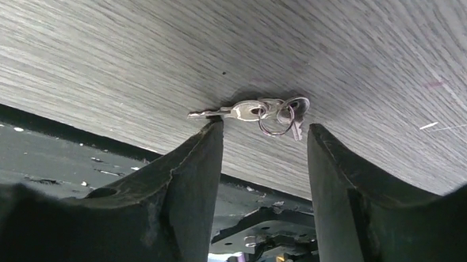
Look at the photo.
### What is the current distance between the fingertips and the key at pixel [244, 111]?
Around 13 mm to the key at pixel [244, 111].

